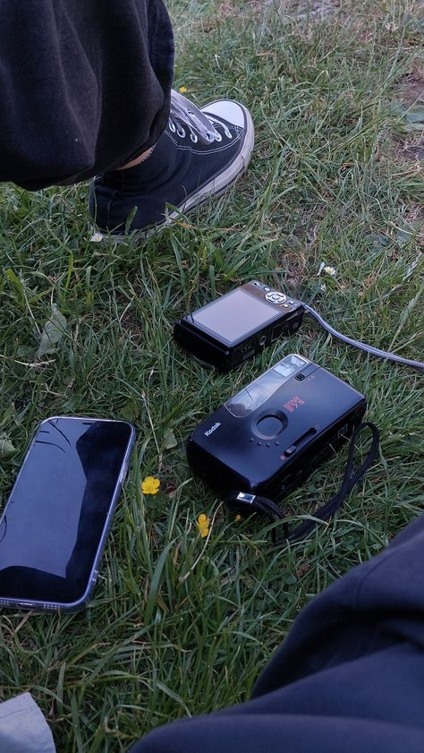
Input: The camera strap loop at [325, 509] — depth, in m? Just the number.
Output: 0.673
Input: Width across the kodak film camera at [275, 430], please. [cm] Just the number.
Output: 12.3
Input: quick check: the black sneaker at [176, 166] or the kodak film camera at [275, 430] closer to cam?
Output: kodak film camera
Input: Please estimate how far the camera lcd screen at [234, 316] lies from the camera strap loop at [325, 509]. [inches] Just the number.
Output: 7.0
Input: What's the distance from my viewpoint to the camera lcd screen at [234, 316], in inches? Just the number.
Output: 30.2
